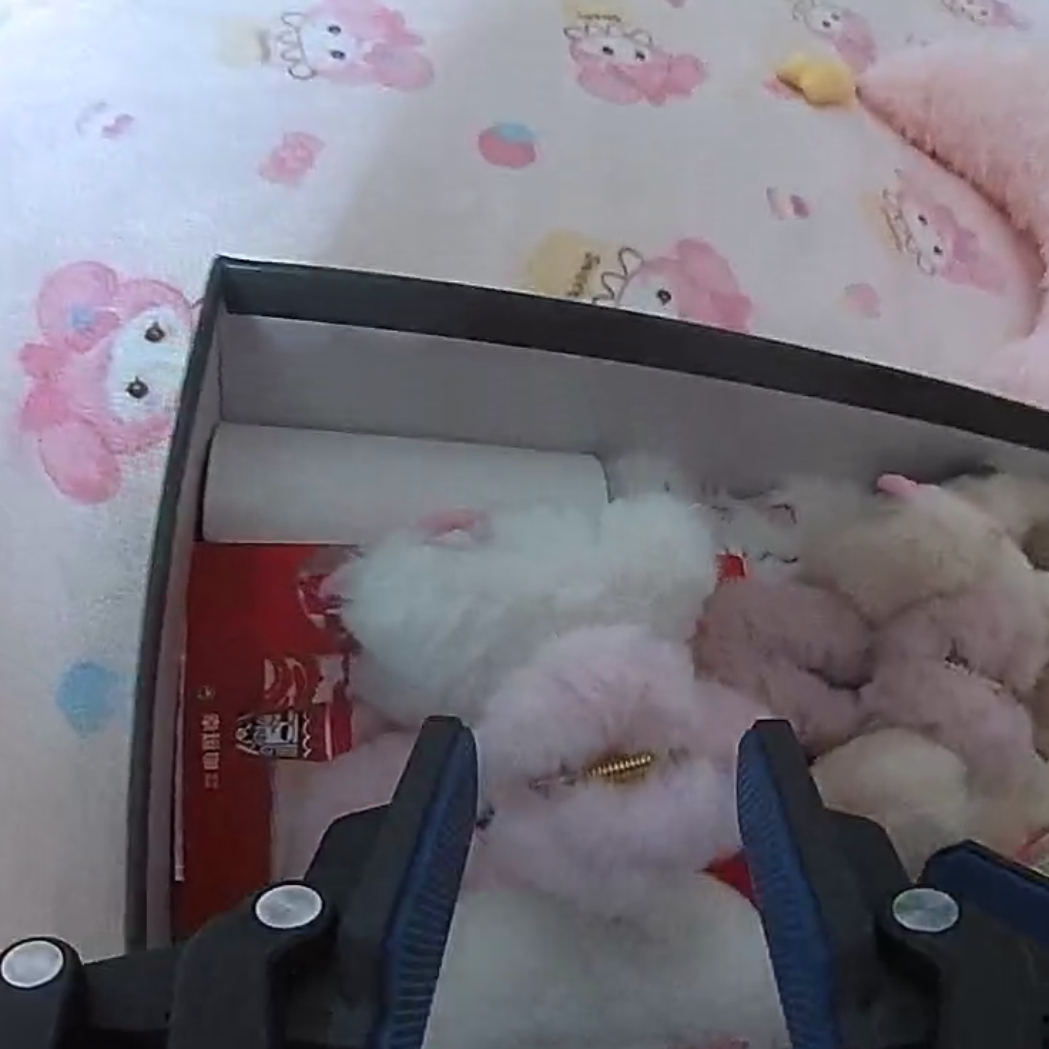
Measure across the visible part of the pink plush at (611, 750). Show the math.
Actual size ≈ 5.0 cm
Edge pixels: (589, 909), (630, 626)
Apparent size = √((630 − 589)² + (909 − 626)²) = 286 px
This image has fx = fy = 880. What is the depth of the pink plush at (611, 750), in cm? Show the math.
Depth = focal length × actual size / apparent size = 880 × 5.0 / 286 = 15.4 cm
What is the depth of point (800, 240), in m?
0.386
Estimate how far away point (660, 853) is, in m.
0.139
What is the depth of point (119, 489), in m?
0.228
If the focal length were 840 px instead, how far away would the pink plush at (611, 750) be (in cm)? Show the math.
Depth = focal length × actual size / apparent size = 840 × 5.0 / 286 = 14.7 cm
